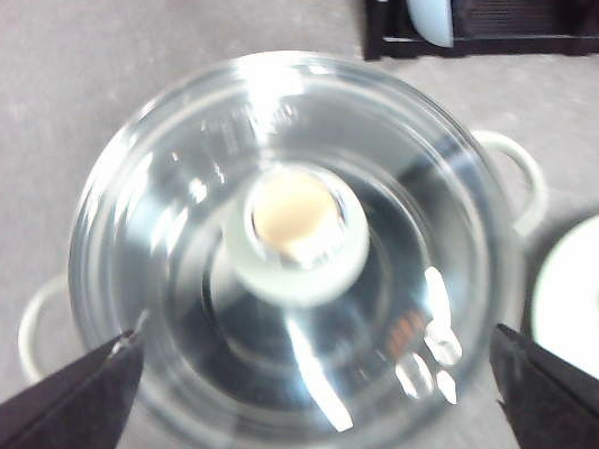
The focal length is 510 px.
How far do you reckon the surface at x=177, y=163 is from the surface at x=114, y=259? Give it in inches.

Somewhere around 2.7 inches.

How far do you reckon the surface at x=364, y=285 is from the surface at x=529, y=309? Give it in inches.

Somewhere around 5.7 inches.

How far do you reckon the surface at x=514, y=256 is from the surface at x=7, y=176? Give it in inches.

Somewhere around 16.0 inches.

Estimate depth: the surface at x=529, y=309. Give it in inches.

The surface at x=529, y=309 sits about 16.2 inches away.

In this image, which is closer: the surface at x=177, y=163 or the surface at x=364, y=285?

The surface at x=177, y=163, by the look of it.

quick q: the surface at x=7, y=176 farther from cam than the surface at x=514, y=256?

yes

